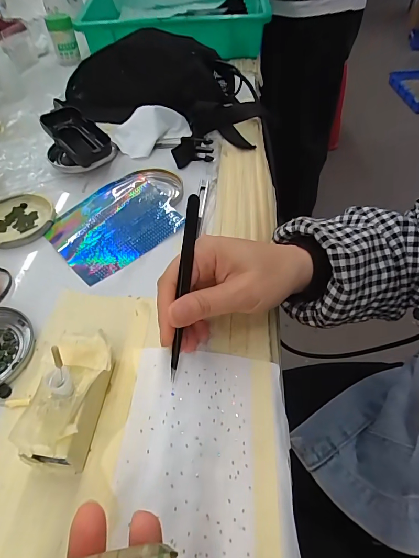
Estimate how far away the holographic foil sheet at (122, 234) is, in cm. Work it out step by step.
Opposite edges: (65, 260), (180, 179)
Real span across the view ~ 15.4 cm
Span in the image = sqrt((180 - 65)**2 + (260 - 179)**2) = 141 px
Focal length ~ 340 px
Depth = focal length * real span / span in the image = 340 * 15.4 / 141 = 37.1 cm
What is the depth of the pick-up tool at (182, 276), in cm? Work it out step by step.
Opposite edges: (194, 195), (171, 380)
Real span across the view ~ 13.5 cm
Span in the image = sqrt((194 - 171)**2 + (380 - 195)**2) = 186 px
Depth = focal length * real span / span in the image = 340 * 13.5 / 186 = 24.7 cm
